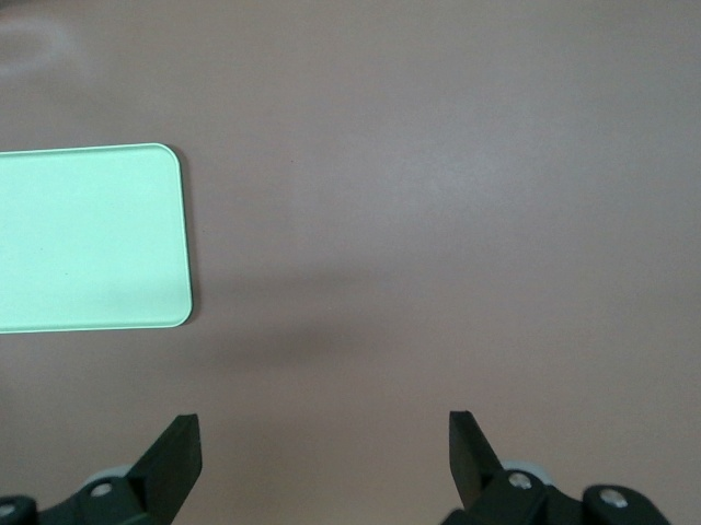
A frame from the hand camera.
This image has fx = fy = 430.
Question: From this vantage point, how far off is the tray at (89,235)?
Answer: It's 61.8 cm away.

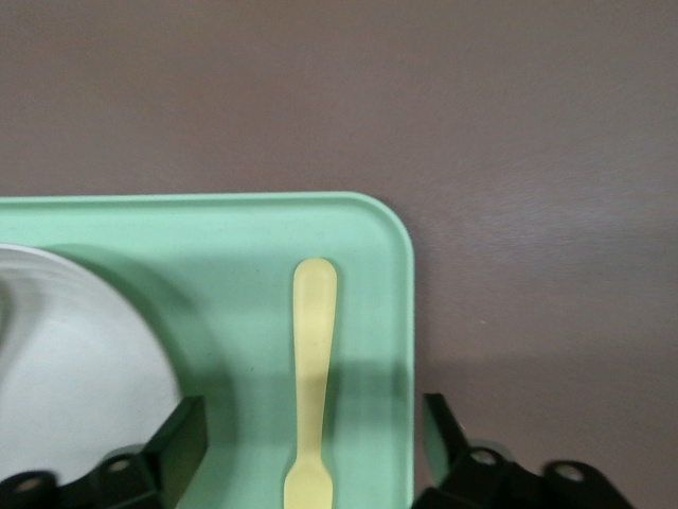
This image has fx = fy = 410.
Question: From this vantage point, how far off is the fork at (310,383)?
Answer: It's 21.2 cm away.

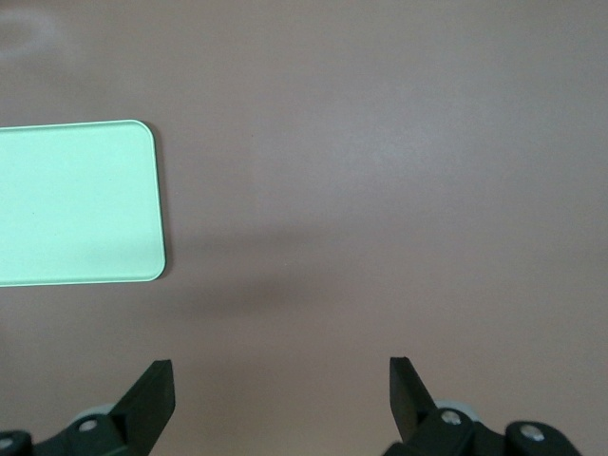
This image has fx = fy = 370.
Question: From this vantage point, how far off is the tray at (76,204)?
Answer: It's 61.3 cm away.

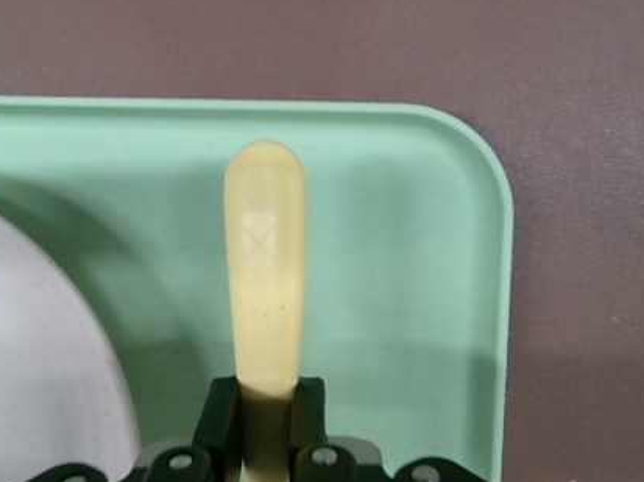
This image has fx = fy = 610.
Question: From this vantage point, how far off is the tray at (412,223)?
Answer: It's 20.0 cm away.

